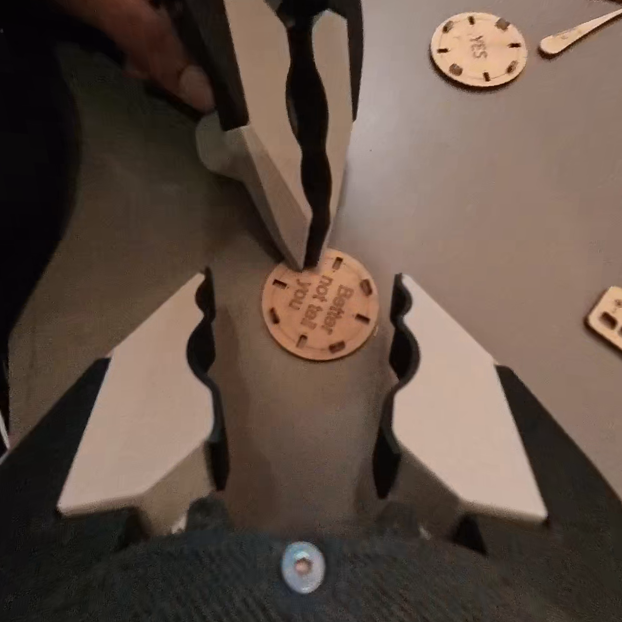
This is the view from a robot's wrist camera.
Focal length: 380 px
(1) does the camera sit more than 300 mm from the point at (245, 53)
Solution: no
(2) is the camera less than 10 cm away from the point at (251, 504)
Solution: no
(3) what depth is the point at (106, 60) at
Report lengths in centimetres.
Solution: 21.1 cm
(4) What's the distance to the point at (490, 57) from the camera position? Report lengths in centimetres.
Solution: 20.9 cm
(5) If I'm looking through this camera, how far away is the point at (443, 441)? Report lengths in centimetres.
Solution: 7.2 cm
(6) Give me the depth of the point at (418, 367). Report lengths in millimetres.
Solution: 89 mm
